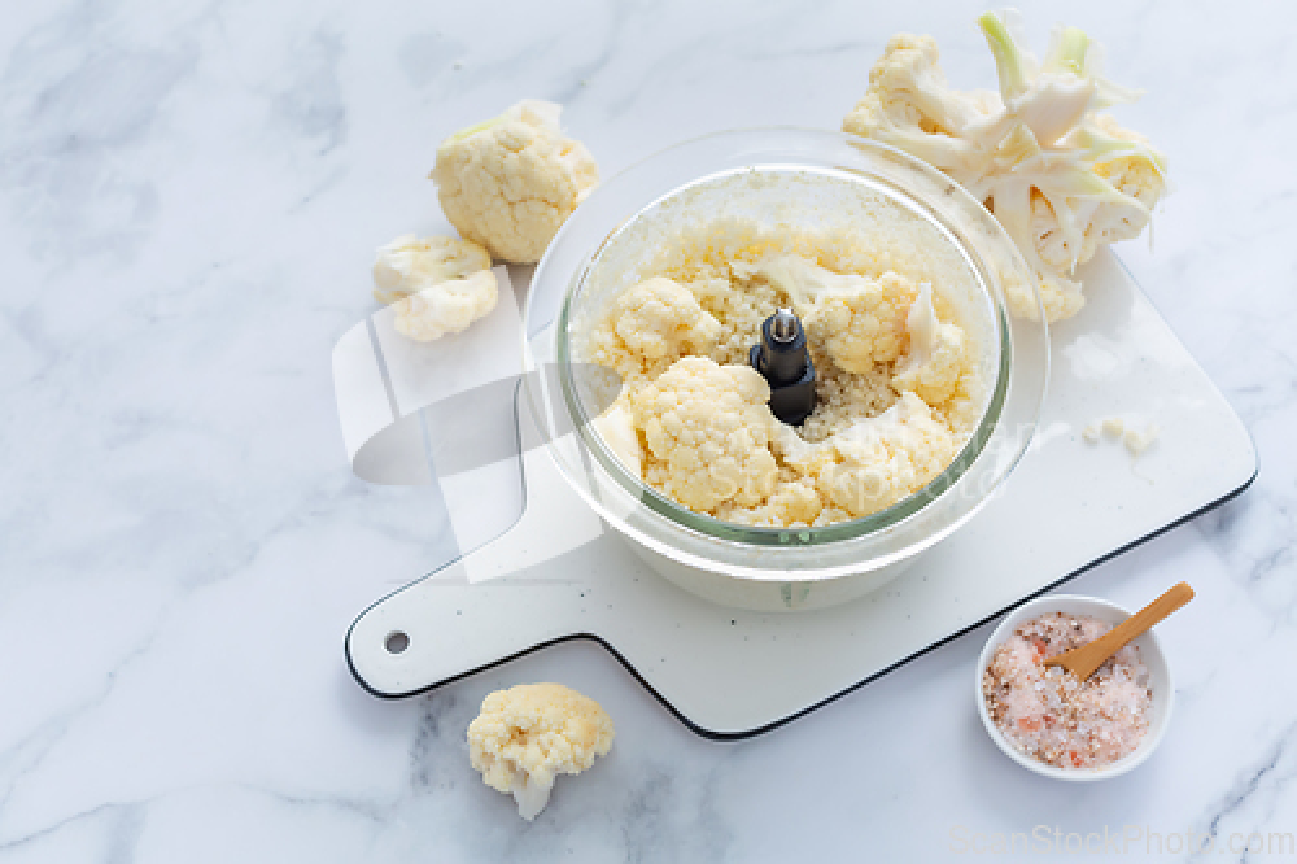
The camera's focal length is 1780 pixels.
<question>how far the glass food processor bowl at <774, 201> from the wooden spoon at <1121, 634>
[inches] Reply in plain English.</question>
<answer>Taking depth into account, the glass food processor bowl at <774, 201> and the wooden spoon at <1121, 634> are 8.6 inches apart.</answer>
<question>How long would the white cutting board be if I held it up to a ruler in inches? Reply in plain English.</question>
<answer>Along its longest axis, the white cutting board measures 14.6 inches.</answer>
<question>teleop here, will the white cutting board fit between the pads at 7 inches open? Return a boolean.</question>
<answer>False</answer>
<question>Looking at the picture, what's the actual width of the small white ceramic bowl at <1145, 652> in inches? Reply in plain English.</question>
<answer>For the small white ceramic bowl at <1145, 652>, the width is 3.0 inches.</answer>
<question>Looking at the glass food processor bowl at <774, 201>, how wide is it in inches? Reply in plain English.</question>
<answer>The true width of the glass food processor bowl at <774, 201> is 7.7 inches.</answer>
